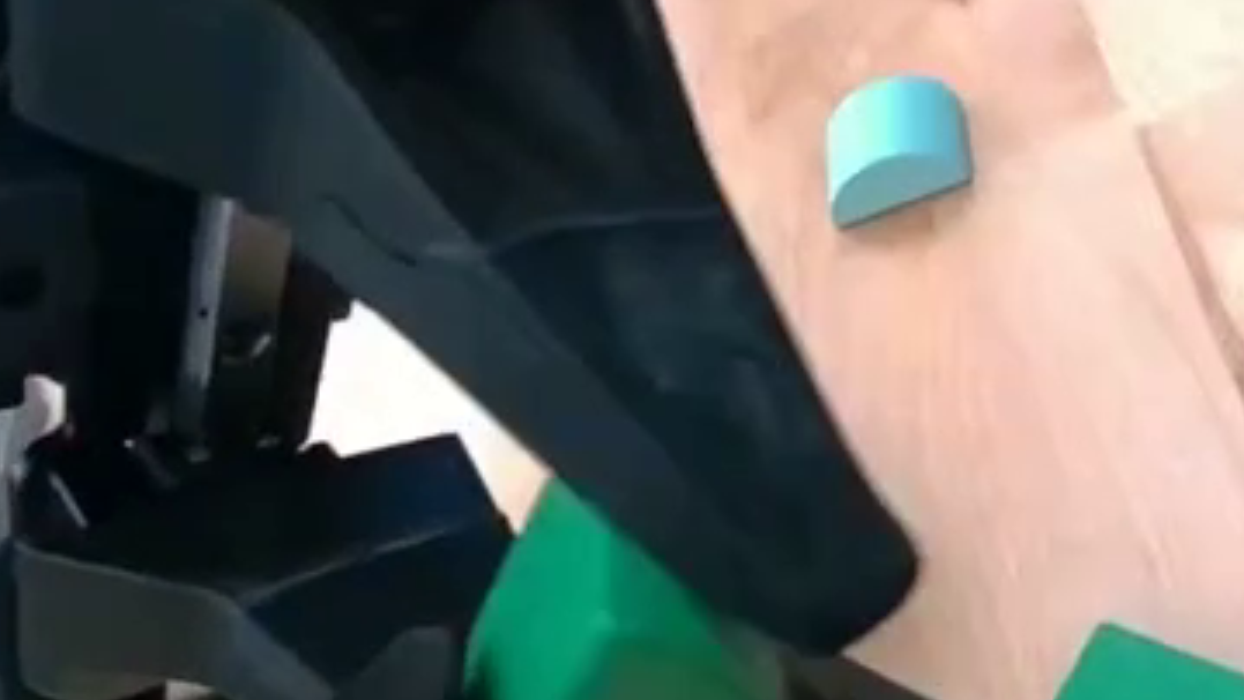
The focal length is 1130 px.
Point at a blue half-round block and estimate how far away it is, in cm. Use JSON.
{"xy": [895, 123], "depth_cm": 28.2}
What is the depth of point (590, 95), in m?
0.097
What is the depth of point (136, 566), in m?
0.126
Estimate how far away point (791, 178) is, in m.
0.323
